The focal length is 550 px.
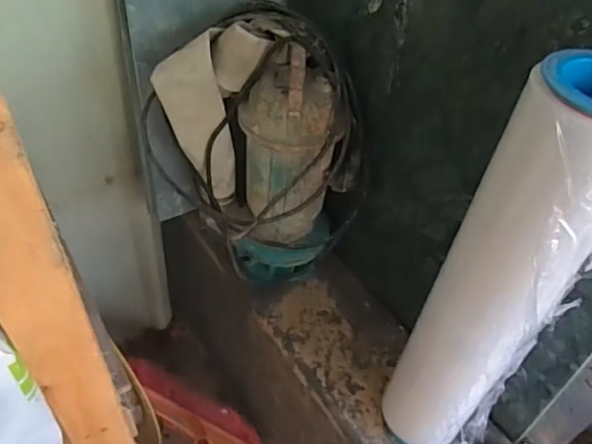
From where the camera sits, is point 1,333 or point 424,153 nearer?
point 1,333

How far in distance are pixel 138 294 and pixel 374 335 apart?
0.682 m

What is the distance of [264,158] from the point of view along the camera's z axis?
782mm

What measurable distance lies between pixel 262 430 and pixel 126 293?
1.495 ft

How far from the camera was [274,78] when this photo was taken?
2.512ft

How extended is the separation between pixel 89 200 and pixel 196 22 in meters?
0.441

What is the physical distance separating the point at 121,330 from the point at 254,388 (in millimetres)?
429

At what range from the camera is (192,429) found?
1.045 meters

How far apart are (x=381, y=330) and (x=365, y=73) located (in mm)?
397

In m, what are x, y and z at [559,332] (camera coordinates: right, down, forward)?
(0.300, 0.126, 0.639)

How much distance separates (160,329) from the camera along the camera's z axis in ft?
4.612

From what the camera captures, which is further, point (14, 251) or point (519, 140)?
point (519, 140)

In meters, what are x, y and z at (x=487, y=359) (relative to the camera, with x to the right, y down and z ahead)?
(0.196, 0.140, 0.571)

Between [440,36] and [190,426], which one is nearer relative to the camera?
[440,36]

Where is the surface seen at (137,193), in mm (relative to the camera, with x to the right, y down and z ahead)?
(-319, -57, 1096)

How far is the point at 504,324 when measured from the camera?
0.524 metres

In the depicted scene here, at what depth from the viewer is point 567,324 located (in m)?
0.625

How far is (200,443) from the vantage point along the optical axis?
100.5cm

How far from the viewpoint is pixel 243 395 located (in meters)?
1.224

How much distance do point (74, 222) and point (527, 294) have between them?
0.905 meters

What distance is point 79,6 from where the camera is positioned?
0.799 meters

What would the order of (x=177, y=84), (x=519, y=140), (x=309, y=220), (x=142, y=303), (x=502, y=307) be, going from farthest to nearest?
1. (x=142, y=303)
2. (x=309, y=220)
3. (x=177, y=84)
4. (x=502, y=307)
5. (x=519, y=140)

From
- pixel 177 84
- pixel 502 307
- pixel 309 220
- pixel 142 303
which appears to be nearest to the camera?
pixel 502 307
